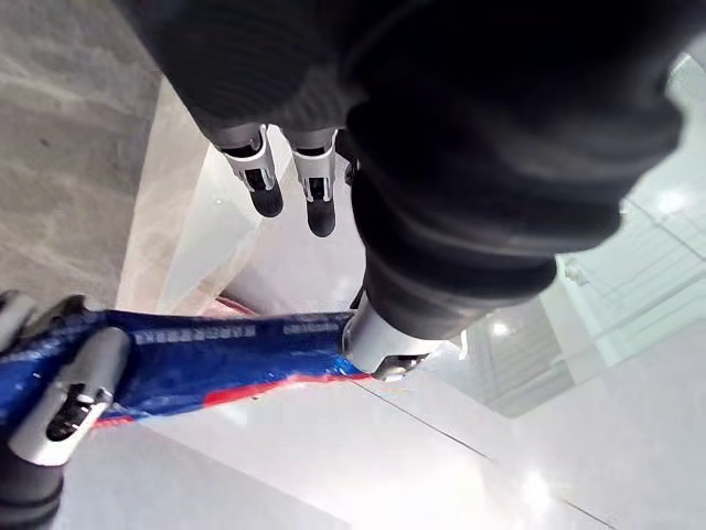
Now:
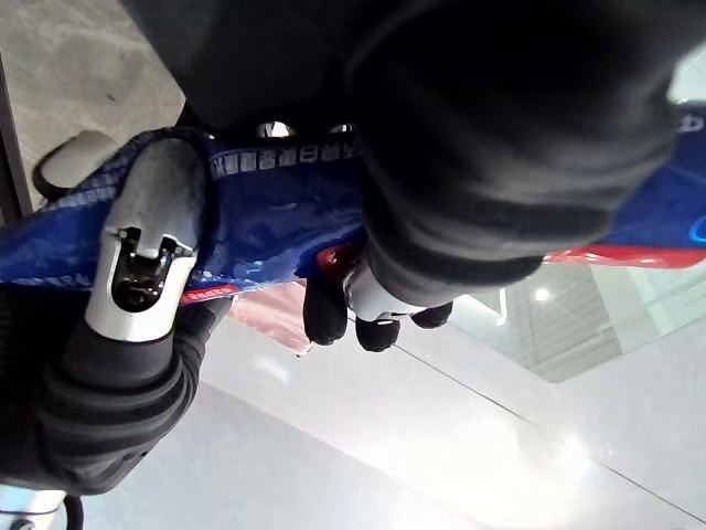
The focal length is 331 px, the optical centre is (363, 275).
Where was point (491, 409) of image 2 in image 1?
[454, 447]
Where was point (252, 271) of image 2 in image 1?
moved
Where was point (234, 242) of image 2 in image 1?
moved
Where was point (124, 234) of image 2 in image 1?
moved
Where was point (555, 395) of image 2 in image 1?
[514, 431]
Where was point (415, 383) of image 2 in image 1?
[378, 424]
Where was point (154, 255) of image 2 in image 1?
moved
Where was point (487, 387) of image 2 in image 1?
[449, 424]
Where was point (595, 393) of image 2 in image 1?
[551, 427]
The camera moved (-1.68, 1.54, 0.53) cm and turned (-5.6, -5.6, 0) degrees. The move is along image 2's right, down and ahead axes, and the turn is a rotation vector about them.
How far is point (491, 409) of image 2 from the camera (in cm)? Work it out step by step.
In image 1: (454, 447)
Lens distortion: small
Corrected for the turn = (454, 447) rotated by (5.6, 5.6, 0) degrees = (485, 412)
Disparity in x = 485 - 491 = -6 px, too small to triangulate
Estimated depth ≈ 107.5 cm
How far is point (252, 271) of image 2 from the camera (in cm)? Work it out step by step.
In image 1: it moved, so can't triangulate
Estimated depth ≈ 9.0 cm
